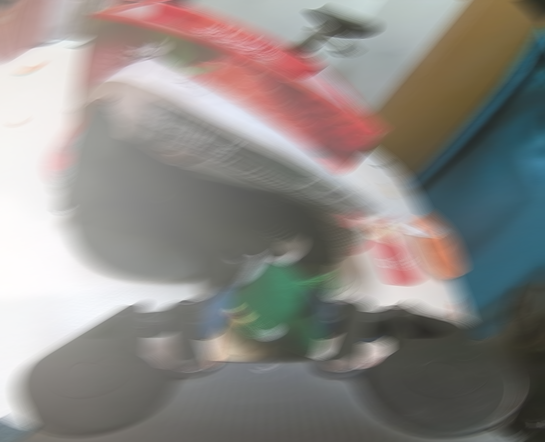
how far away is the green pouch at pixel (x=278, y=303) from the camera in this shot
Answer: 0.142 metres
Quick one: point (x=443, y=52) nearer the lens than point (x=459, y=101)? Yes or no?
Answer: yes
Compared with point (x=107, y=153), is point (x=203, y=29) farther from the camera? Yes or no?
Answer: yes
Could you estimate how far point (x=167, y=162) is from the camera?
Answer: 0.142 metres
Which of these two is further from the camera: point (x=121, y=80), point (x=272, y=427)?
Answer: point (x=121, y=80)
